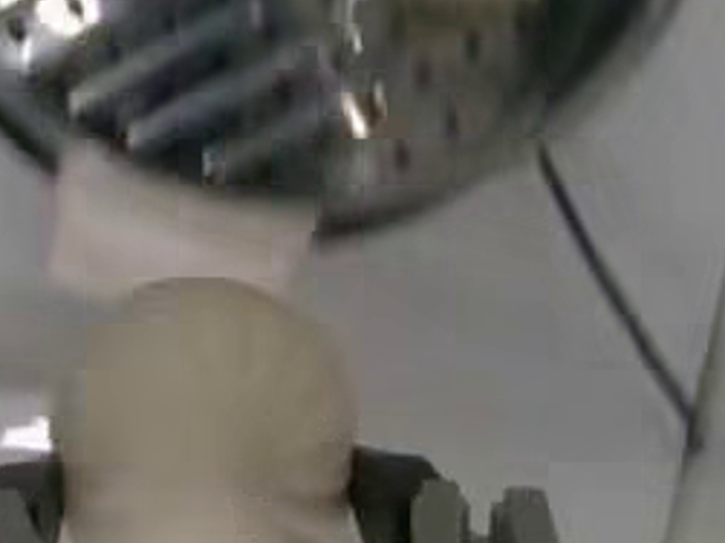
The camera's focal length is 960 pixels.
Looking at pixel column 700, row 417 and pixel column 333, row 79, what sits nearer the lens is pixel column 333, row 79.
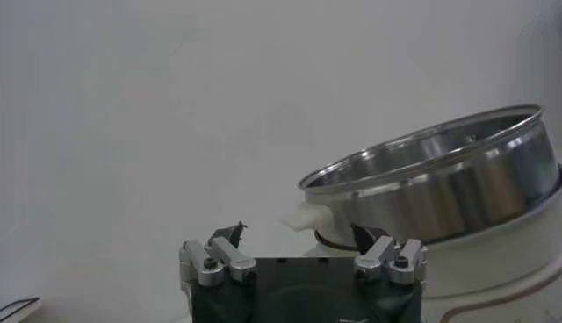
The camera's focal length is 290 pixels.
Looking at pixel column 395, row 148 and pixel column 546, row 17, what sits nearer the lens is pixel column 395, row 148.
